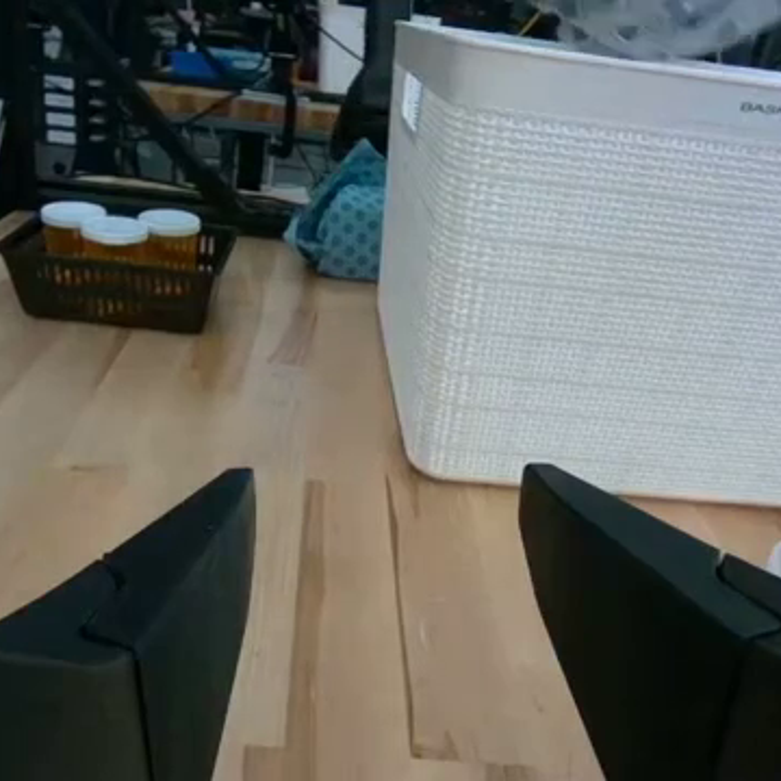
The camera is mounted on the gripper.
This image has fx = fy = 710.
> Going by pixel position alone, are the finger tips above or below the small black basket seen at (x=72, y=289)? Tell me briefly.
The finger tips appear below the small black basket seen at (x=72, y=289) in the image.
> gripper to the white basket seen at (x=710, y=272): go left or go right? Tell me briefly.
My answer: right.
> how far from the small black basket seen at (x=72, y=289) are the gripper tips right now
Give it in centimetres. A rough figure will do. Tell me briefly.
43 cm.
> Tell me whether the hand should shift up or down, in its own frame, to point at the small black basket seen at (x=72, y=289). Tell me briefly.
It's down.
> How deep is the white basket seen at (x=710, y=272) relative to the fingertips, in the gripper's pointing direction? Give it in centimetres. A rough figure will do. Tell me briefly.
Still 22 cm.
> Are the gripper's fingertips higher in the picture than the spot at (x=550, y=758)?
Yes.
